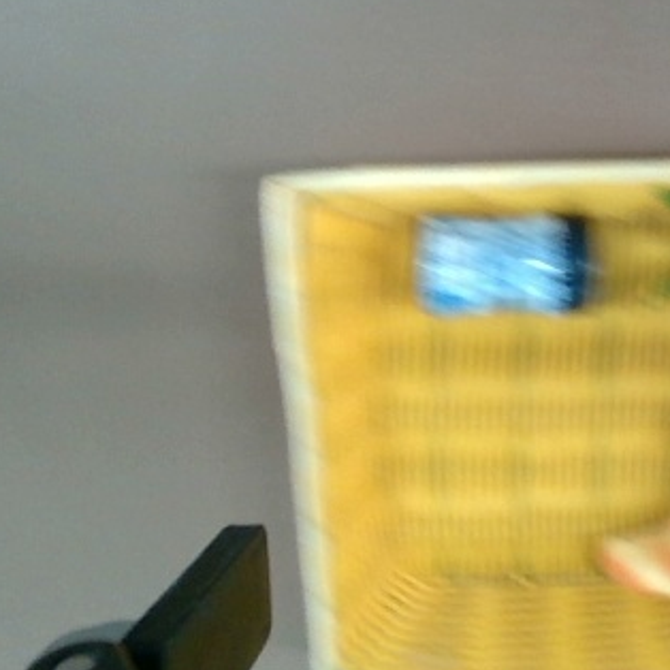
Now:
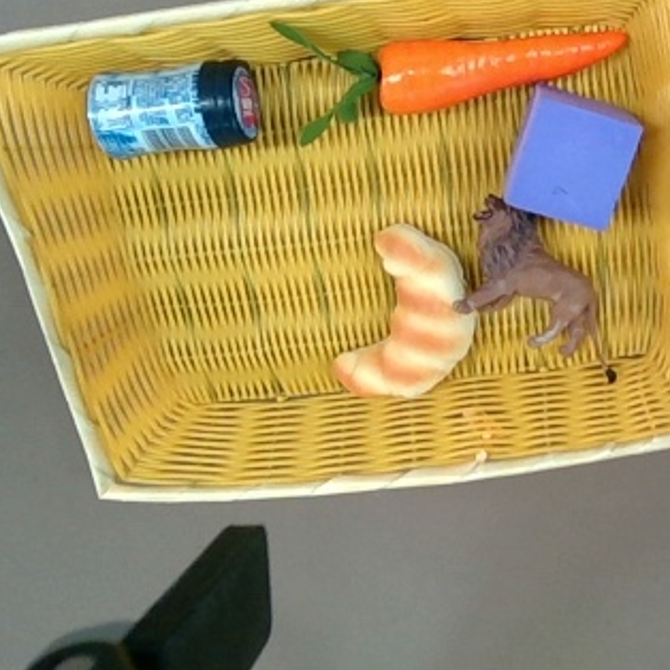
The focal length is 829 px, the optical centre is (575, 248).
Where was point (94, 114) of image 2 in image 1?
[426, 266]
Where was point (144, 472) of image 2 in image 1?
[369, 667]
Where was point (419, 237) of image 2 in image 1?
out of view
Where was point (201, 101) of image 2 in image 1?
[556, 265]
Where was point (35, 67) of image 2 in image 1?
[361, 204]
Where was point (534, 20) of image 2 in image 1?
out of view
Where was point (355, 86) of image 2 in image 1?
out of view
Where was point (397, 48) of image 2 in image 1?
out of view
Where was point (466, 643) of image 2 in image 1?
out of view
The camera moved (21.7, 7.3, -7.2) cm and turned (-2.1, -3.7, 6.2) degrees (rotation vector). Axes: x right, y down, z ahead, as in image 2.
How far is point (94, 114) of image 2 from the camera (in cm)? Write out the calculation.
Match in image 1: (426, 266)
Lens distortion: small
With the camera's turn undone = (426, 266) rotated by (2.1, 3.7, -6.2) degrees = (482, 249)
Shift in x = 482 - 94 = 388 px
Pixels from centre = 482 - 575 = -93 px
Depth = (focal length · move right - pixels from centre · move ahead) / shift = (829 · 21.7 - (-93) · (-7.2)) / 388 = (17989.3 - 669.6) / 388 = 17319.7 / 388 = 44.6 cm
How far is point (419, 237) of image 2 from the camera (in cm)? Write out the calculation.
Match in image 1: out of view, so can't triangulate
Estimated depth ≈ 50.4 cm
